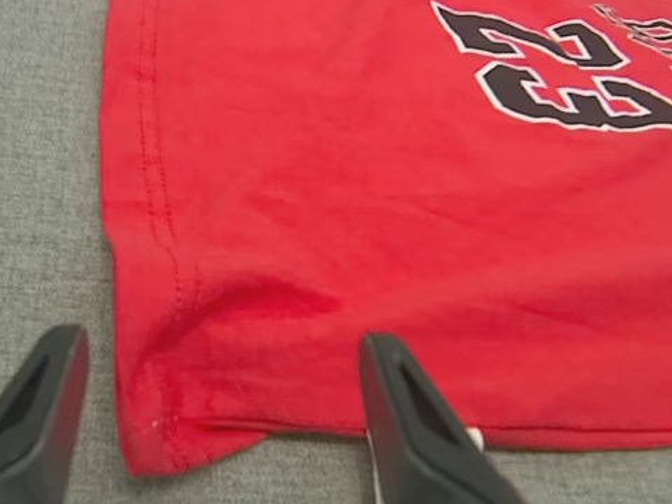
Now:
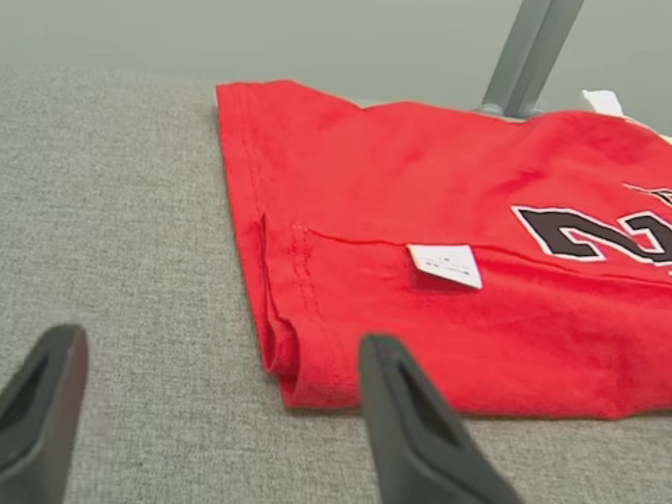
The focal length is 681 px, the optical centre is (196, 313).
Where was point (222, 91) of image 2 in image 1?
out of view
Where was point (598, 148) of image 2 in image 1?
out of view
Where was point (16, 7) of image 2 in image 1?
out of view
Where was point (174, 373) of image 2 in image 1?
[22, 184]
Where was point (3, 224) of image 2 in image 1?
out of view
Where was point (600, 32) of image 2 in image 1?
out of view
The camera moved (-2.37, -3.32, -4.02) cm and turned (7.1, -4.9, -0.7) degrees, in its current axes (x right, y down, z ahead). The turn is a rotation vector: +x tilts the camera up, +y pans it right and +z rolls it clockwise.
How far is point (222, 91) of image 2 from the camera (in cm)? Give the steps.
Match in image 1: out of view, so can't triangulate
Depth ≈ 37.3 cm
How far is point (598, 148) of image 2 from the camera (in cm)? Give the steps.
Match in image 1: out of view, so can't triangulate
Depth ≈ 38.1 cm
